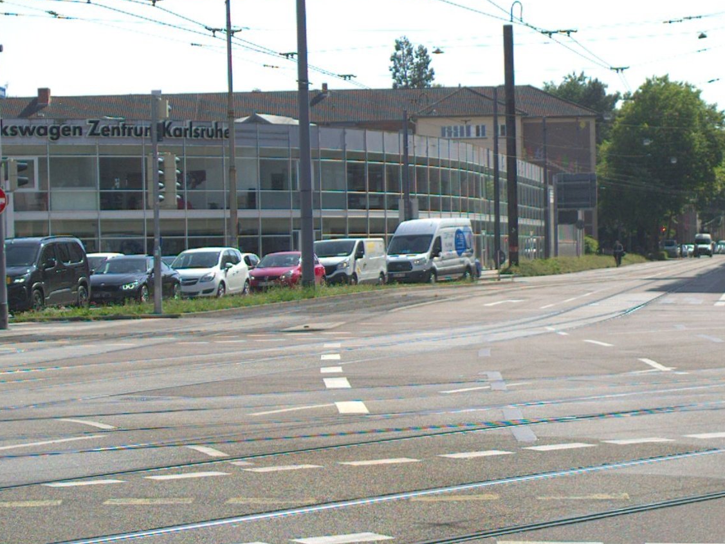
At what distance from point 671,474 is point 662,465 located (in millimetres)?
554

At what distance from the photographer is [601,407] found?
19.0 metres

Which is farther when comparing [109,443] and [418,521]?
[109,443]

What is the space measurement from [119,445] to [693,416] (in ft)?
15.9

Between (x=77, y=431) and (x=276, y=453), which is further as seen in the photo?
(x=77, y=431)

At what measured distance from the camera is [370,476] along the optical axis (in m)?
13.7

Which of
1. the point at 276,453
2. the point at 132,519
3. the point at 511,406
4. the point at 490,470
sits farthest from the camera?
the point at 511,406

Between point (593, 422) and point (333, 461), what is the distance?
3514mm

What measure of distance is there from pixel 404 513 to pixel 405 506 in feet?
1.45

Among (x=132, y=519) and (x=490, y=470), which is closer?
(x=132, y=519)

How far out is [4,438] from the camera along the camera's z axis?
17120mm

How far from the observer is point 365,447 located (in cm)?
1571

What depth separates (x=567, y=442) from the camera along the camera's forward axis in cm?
1564

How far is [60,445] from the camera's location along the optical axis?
16351 millimetres

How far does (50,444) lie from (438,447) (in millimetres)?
2967

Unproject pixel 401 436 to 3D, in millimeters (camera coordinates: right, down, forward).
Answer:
(297, 1227, 16613)

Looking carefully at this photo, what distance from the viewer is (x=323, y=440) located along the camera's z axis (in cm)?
1654

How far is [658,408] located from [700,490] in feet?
20.3

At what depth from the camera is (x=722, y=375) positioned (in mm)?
23400

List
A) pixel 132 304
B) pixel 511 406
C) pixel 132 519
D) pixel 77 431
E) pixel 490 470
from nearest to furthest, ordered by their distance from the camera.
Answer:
pixel 132 519 → pixel 490 470 → pixel 77 431 → pixel 511 406 → pixel 132 304

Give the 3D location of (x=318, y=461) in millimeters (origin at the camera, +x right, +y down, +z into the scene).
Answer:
(-291, 1257, 14761)

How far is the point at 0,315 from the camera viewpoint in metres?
41.6

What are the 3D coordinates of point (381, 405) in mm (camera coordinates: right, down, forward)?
(167, 1183, 19733)
